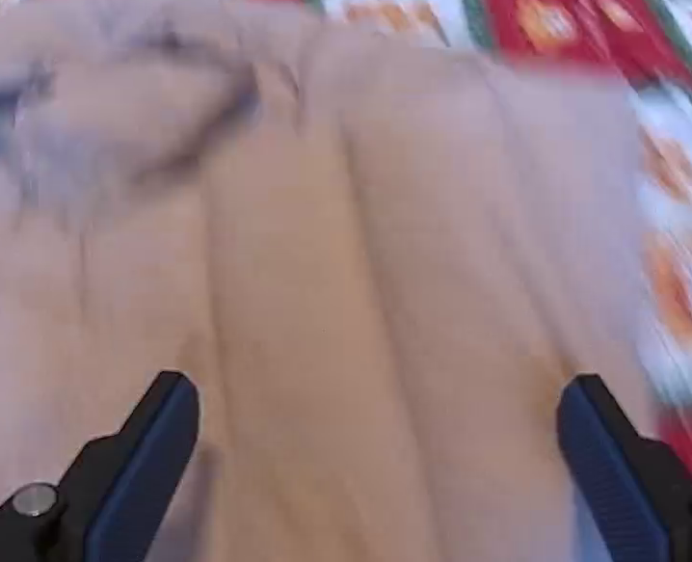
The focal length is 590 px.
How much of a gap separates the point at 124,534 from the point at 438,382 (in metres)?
0.076

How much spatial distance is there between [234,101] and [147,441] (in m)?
0.142

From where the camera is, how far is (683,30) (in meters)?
0.249

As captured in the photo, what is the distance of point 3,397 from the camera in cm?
14.7

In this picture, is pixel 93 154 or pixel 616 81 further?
pixel 616 81

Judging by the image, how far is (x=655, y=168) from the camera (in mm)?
201

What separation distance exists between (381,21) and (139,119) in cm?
13.9

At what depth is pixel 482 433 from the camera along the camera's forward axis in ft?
0.401

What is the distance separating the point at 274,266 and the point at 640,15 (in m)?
0.242

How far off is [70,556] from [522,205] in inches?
5.18

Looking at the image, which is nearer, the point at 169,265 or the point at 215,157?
the point at 169,265

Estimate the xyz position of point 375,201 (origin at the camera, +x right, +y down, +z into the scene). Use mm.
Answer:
(8, -21, 156)

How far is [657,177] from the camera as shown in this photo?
199 millimetres

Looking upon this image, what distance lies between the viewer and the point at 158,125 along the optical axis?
7.57 inches

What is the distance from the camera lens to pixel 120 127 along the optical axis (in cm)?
19.3

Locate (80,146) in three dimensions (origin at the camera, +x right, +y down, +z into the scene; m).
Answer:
(-0.096, -0.047, 0.194)

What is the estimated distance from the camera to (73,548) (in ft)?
0.219

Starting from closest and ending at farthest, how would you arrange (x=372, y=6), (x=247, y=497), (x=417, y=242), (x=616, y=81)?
(x=247, y=497) < (x=417, y=242) < (x=616, y=81) < (x=372, y=6)

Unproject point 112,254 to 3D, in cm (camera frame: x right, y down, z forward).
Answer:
(-7.1, -0.7, 17.1)

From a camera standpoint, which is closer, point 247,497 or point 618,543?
point 618,543

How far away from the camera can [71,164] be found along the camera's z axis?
0.194 metres

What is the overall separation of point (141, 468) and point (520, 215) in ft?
0.364

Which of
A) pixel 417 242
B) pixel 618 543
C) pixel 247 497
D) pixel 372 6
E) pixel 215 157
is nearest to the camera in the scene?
pixel 618 543
